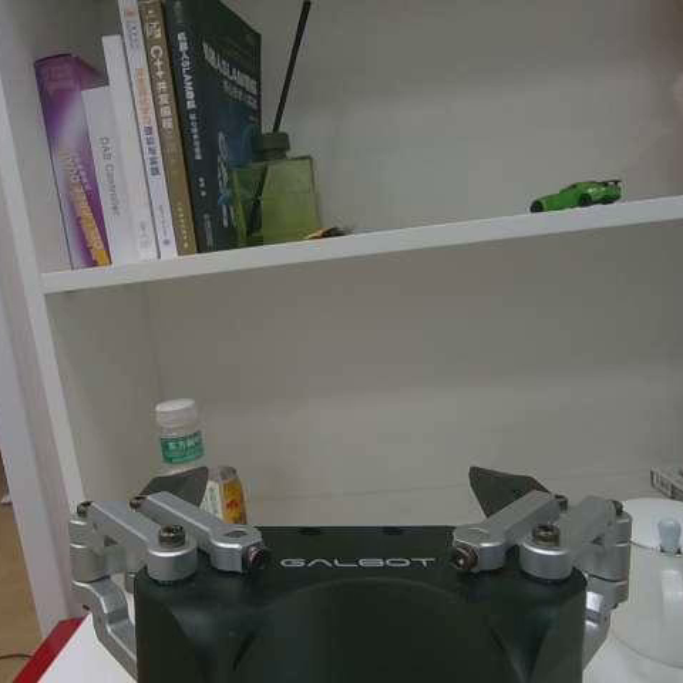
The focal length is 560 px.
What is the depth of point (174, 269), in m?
0.499
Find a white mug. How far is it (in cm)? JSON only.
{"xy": [676, 618], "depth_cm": 40.4}
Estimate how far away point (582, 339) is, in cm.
71.0
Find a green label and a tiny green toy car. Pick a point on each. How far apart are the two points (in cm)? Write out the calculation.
Green label: at (177, 448), depth: about 54.8 cm
Tiny green toy car: at (588, 192), depth: about 50.0 cm
Difference across the image: about 44.9 cm
Depth difference = 54.8 - 50.0 = 4.8 cm
Straight-line distance = sqrt(difference across the image^2 + depth difference^2) = sqrt(44.9^2 + 4.8^2) = 45.2 cm
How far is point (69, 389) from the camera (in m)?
0.542
